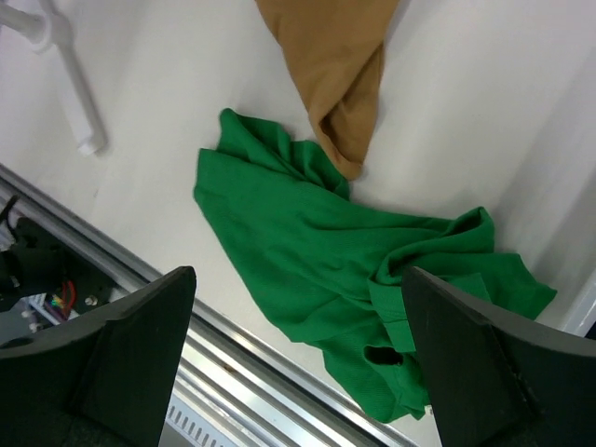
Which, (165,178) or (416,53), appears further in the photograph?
(165,178)

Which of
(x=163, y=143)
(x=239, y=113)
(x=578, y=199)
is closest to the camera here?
(x=578, y=199)

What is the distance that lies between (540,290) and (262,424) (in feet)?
1.013

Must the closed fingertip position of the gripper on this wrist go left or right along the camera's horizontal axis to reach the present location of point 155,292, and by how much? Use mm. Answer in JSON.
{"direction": "left", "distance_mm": 44}

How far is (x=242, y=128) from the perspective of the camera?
0.360m

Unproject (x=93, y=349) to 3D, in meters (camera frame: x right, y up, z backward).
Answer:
(-0.045, -0.026, -0.078)

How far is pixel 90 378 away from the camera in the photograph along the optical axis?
77 mm

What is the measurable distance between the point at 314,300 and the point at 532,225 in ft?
0.648

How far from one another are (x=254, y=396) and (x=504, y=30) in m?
0.426

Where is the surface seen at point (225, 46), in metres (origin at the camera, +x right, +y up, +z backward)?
(-0.083, 0.199, -0.398)

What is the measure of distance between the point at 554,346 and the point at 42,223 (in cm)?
61.1

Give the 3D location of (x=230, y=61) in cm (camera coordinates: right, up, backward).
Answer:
(-7.8, 18.1, -39.6)

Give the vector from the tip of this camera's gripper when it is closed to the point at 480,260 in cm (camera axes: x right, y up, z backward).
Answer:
(13.8, -0.5, -12.6)

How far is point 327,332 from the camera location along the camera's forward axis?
335 mm

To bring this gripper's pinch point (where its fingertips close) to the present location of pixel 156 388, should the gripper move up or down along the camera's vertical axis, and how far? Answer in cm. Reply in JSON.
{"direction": "down", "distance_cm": 3.0}

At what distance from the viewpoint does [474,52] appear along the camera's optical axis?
0.308m

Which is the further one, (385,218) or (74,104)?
(74,104)

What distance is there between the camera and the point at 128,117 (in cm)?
45.4

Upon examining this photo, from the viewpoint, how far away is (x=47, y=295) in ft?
1.723

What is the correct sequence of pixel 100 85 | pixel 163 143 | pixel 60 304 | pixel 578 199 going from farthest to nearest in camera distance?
pixel 60 304
pixel 100 85
pixel 163 143
pixel 578 199

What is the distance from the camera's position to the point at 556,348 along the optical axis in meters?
0.067

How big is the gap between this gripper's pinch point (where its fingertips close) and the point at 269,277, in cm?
22.4

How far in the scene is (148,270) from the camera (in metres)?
0.457

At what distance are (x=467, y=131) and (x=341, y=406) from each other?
11.43 inches

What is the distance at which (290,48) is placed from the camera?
13.43 inches

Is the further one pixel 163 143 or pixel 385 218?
pixel 163 143

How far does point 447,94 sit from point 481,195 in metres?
0.093
